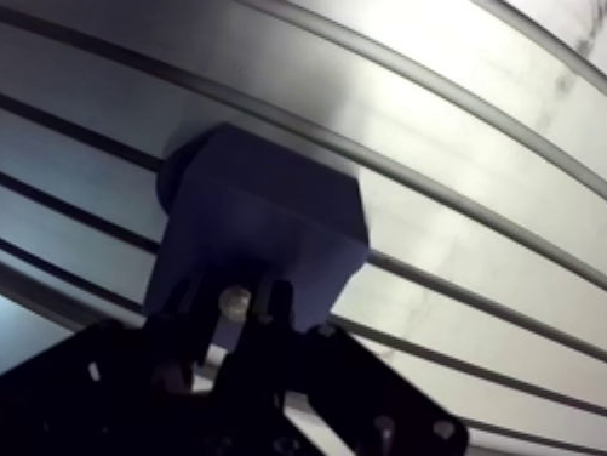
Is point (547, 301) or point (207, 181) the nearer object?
point (207, 181)

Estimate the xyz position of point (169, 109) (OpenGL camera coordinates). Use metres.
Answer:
(-0.068, 0.060, -0.224)

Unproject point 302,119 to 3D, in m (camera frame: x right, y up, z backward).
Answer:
(-0.001, 0.054, -0.228)

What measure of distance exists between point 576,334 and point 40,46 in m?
0.38

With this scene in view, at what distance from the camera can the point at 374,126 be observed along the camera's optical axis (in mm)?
223

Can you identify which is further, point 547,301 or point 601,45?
point 547,301

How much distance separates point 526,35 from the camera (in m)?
0.20

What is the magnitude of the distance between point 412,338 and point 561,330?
112 mm

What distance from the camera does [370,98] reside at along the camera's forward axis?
217 mm

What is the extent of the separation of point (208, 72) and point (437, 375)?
0.784ft

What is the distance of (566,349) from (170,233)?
0.899ft

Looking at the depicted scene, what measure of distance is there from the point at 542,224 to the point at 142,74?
23.2 centimetres

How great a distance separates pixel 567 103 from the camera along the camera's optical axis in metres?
0.21

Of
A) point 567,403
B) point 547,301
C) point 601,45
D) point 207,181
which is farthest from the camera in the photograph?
point 567,403

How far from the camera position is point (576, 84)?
203 mm

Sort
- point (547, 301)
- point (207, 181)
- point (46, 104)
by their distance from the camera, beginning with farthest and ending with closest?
point (547, 301) > point (46, 104) > point (207, 181)

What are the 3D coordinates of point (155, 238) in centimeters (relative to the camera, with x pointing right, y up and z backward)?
(-8.5, -0.6, -25.9)

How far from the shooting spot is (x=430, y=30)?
199mm

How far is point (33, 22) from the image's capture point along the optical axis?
20.7 cm

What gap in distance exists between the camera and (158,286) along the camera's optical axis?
0.613ft

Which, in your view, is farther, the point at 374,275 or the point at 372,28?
the point at 374,275

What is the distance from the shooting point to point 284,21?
7.97 inches

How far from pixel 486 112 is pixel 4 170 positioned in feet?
0.92
